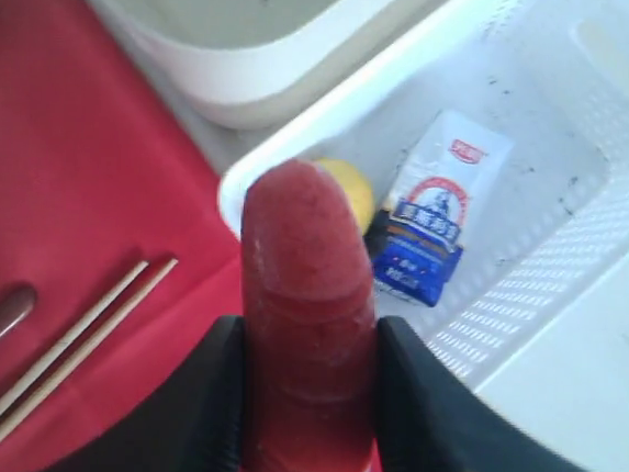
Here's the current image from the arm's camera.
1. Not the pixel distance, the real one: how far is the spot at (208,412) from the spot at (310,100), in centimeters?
24.2 cm.
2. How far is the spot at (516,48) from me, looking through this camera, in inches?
13.2 in.
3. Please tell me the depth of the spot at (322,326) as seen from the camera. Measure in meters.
0.099 m.
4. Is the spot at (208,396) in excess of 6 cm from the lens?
Yep.
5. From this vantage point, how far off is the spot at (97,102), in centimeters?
32.2 cm.
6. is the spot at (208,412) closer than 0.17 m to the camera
Yep.
